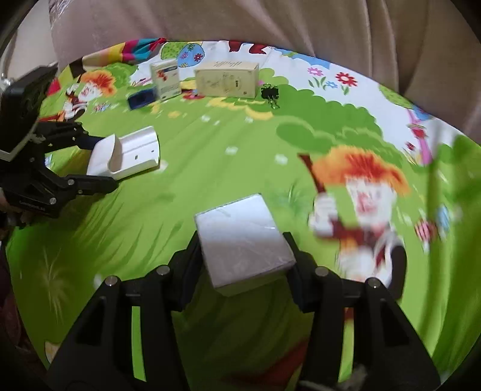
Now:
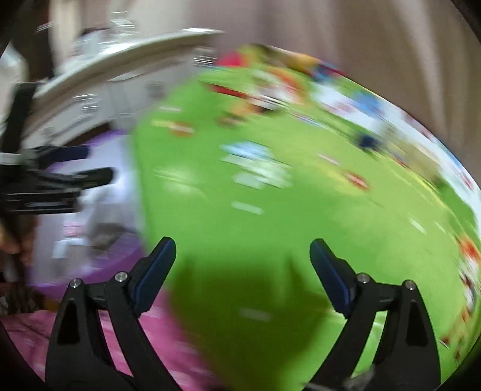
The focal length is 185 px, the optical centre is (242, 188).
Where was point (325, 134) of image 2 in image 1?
[106, 115]
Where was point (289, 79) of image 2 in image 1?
[104, 76]
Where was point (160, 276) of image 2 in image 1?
on the gripper
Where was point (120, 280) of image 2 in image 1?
on the gripper
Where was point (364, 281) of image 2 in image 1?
on the gripper
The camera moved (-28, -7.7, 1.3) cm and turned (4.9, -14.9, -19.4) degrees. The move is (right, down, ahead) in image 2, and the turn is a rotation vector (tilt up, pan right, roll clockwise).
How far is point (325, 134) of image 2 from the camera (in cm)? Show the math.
Match in image 1: (106, 115)
Lens distortion: too large to triangulate
Depth ≈ 31.1 cm
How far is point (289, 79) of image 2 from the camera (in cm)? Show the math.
Match in image 1: (104, 76)
Lens distortion: too large to triangulate
Depth ≈ 40.5 cm
